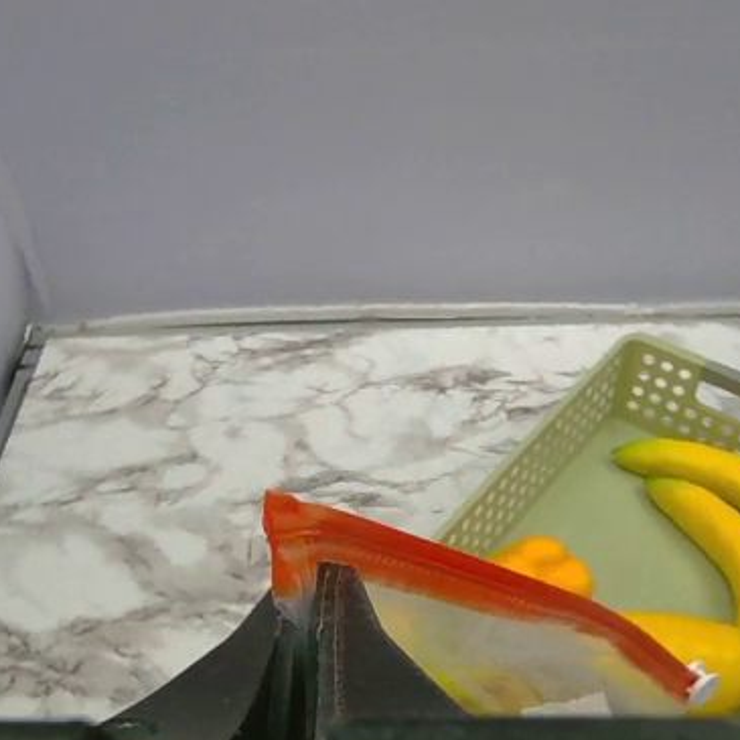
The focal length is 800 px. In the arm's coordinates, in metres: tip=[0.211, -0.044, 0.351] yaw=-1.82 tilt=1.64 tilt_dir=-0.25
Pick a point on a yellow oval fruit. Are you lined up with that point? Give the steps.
Yellow oval fruit: pixel (694, 637)
Where the gripper would land if lowered straight down: (317, 580)
Gap right in the image ≈ 0.196 m
Gap up in the image ≈ 0.161 m (measured parallel to the ground, though from here the point appears below the landing spot)
Image right, in the arm's axes = (cos(yaw), sin(yaw)) = (cos(-1.82), sin(-1.82)) = (-0.247, -0.969)
Image up, in the arm's axes = (-sin(yaw), cos(yaw)) = (0.969, -0.247)
Move = gap right * image right + gap up * image up = 0.196 * (-0.247, -0.969) + 0.161 * (0.969, -0.247) = (0.108, -0.230) m
Goal = tip + move = (0.211, -0.044) + (0.108, -0.230) = (0.319, -0.274) m
Length of the move = sqrt(0.108^2 + (-0.230)^2) = 0.254 m
Lined up (within 0.02 m)? 0.254 >= 0.02, so no
